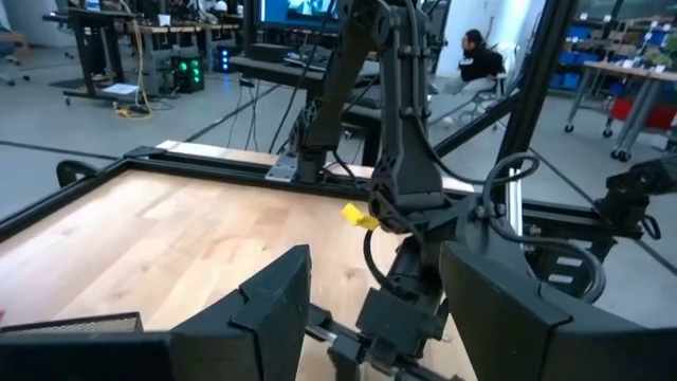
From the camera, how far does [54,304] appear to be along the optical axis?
374 mm

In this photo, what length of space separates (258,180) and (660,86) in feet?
14.222

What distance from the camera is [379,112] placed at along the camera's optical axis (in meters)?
1.058

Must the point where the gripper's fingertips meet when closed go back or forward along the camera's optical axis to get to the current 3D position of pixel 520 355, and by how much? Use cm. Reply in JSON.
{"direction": "back", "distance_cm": 4.3}

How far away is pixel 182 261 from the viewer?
45.9cm

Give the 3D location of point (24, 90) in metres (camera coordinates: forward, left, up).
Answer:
(4.015, 3.744, 1.226)

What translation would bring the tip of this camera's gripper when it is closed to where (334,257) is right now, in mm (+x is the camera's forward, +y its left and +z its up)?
(393, 20, -74)

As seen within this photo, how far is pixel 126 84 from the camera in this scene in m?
3.974

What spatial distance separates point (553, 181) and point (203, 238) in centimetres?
318.9

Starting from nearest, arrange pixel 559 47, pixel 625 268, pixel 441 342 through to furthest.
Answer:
pixel 441 342 → pixel 559 47 → pixel 625 268

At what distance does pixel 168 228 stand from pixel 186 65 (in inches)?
187.16

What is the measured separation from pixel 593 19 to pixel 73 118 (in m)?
6.167

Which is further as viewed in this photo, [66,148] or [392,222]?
[66,148]

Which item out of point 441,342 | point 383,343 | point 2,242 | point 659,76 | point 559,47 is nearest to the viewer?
point 383,343

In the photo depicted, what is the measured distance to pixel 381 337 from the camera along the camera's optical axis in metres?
0.288

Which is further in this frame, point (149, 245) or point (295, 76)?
point (295, 76)

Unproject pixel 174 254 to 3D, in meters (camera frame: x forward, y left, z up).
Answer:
(0.470, 0.231, -0.083)

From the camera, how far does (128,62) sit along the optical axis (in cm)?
405.4

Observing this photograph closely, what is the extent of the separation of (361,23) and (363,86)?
2.624 ft

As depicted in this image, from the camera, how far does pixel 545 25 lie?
51.5cm

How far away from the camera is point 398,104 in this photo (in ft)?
1.120

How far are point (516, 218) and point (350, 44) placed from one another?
0.397 meters

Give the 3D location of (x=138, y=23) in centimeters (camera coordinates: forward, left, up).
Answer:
(366.5, 219.7, 184.1)

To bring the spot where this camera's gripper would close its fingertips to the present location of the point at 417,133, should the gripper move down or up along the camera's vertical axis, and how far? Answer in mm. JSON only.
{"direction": "up", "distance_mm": 80}

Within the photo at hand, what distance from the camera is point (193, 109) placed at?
13.283ft

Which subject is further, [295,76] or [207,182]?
[295,76]

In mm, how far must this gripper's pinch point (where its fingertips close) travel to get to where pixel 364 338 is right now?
223
